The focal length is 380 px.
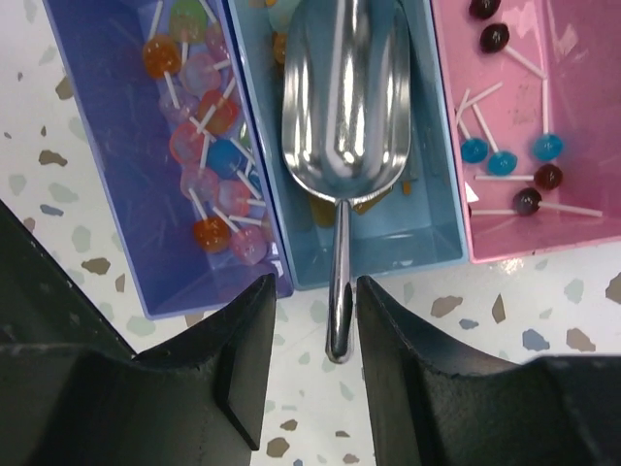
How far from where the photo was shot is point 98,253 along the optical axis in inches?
9.91

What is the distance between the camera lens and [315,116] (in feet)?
0.535

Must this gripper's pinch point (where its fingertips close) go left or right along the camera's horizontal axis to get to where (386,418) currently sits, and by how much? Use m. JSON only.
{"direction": "right", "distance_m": 0.017}

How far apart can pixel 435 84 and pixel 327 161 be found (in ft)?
0.169

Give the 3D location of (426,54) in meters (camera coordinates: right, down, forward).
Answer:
(0.043, -0.073, 0.151)

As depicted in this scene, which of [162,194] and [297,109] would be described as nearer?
[297,109]

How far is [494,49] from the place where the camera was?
7.54 inches

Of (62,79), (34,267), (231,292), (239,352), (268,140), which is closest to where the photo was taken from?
(239,352)

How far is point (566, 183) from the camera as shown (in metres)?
0.194

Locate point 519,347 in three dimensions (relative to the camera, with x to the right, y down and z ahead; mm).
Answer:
(125, 67, 235)

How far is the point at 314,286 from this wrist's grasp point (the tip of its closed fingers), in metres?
0.015

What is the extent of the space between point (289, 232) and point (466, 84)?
12.8 cm

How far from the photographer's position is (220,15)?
0.147m

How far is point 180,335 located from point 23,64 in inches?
9.54

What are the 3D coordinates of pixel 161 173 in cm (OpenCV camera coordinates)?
(-8.8, -3.7, 21.3)

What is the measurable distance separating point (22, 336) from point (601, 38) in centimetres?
37.1

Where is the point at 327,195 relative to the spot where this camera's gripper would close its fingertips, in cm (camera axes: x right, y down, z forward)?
(0.5, -3.6, 1.5)

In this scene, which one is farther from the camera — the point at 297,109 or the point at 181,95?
the point at 181,95

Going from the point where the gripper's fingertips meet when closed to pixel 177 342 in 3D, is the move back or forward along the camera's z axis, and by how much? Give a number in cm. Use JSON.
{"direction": "back", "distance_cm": 6.5}

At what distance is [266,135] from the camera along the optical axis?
15.8 cm

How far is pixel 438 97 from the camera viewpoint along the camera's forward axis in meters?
0.146

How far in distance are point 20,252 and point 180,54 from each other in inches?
6.83

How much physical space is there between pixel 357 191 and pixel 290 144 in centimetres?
3.6

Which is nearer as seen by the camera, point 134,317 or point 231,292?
point 231,292

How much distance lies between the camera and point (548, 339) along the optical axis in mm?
232

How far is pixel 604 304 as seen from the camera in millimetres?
224

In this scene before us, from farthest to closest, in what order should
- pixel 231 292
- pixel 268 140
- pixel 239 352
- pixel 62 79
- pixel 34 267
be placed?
pixel 34 267 > pixel 62 79 > pixel 231 292 > pixel 268 140 > pixel 239 352
